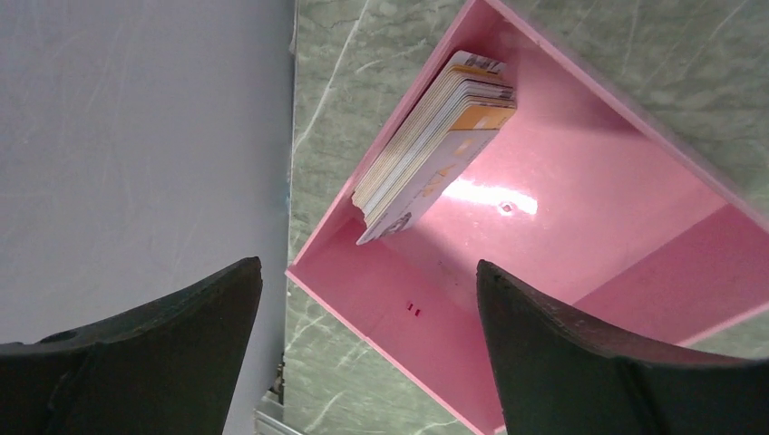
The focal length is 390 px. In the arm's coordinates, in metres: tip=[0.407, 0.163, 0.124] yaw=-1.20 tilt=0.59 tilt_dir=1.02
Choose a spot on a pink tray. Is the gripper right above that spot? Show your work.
Pink tray: at (580, 204)
Going straight down, the gripper lands at: (427, 195)
Error right in the image ≈ 0.080 m
Error up in the image ≈ -0.002 m
Image right, in the arm's axes = (cos(yaw), sin(yaw)) = (cos(-1.20), sin(-1.20)) = (0.362, -0.932)
Image up, in the arm's axes = (-sin(yaw), cos(yaw)) = (0.932, 0.362)
Move = error right × image right + error up × image up = 0.080 × (0.362, -0.932) + (-0.002) × (0.932, 0.362) = (0.027, -0.075) m
Goal = tip + move = (0.407, 0.163) + (0.027, -0.075) = (0.434, 0.088) m
Length of the move = √(0.027² + (-0.075)²) = 0.080 m
Lined up (within 0.02 m)? 0.080 ≥ 0.02, so no
